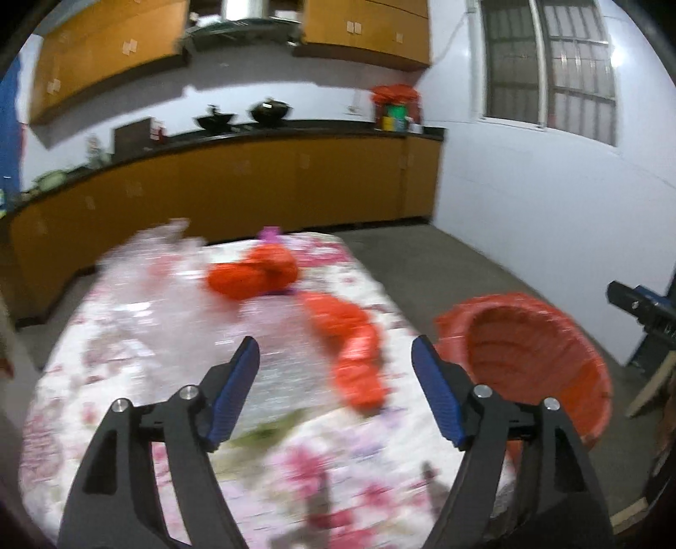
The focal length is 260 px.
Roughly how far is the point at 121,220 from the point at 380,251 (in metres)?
1.81

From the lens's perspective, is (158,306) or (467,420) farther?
(158,306)

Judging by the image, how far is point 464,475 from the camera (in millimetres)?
41

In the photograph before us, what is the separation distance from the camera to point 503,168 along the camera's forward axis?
1.34 m

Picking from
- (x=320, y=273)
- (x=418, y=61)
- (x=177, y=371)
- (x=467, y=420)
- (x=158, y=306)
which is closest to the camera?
(x=467, y=420)

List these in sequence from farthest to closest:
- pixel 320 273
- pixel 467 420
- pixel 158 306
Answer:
pixel 320 273 → pixel 158 306 → pixel 467 420

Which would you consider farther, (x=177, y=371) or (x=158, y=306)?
(x=158, y=306)

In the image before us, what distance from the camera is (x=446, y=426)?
6.7 centimetres

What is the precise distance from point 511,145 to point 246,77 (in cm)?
202.7

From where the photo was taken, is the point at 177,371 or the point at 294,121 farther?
the point at 294,121

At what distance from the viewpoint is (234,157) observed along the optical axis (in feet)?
4.64

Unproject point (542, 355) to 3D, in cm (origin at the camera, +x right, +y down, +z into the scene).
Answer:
(36.6, 14.1, 33.7)

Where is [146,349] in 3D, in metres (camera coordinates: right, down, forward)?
(-0.188, 0.073, 0.199)

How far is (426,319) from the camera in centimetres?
110.6

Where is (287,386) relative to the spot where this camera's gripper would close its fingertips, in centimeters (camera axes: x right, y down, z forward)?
(-4.4, 6.3, 8.2)

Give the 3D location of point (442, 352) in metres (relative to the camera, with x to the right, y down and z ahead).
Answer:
(0.127, 0.091, 0.283)

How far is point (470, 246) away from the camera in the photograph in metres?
1.79

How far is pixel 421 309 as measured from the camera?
3.840 feet

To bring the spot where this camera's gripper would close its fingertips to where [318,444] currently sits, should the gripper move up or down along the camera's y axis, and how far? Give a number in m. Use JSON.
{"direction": "down", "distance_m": 0.108}

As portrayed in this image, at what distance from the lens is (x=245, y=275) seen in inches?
9.84

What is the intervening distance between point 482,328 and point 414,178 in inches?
70.75

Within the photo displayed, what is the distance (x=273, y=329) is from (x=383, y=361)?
0.404 feet

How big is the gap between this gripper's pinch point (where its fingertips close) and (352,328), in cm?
12.4

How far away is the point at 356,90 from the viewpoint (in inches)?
74.41

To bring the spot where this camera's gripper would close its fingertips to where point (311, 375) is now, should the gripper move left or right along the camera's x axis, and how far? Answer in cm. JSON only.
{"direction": "left", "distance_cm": 2.3}

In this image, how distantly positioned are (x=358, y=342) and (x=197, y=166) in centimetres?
160.7

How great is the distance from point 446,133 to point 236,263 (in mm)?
2124
